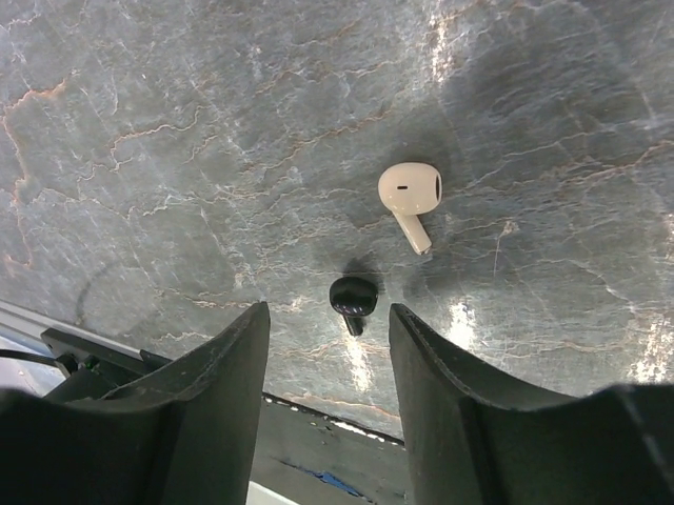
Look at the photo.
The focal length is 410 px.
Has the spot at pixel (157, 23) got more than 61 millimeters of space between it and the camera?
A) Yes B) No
A) Yes
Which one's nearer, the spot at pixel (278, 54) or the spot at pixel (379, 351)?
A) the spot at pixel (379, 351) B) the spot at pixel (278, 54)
B) the spot at pixel (278, 54)
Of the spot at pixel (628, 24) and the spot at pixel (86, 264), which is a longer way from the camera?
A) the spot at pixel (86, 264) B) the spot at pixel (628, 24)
A) the spot at pixel (86, 264)
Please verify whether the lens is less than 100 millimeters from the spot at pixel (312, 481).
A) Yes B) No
B) No
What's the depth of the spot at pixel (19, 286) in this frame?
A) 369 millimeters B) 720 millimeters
A) 369 millimeters
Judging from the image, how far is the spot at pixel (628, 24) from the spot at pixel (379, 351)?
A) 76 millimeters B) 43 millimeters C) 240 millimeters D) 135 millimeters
D) 135 millimeters
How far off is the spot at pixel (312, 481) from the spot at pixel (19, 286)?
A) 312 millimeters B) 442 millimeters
A) 312 millimeters
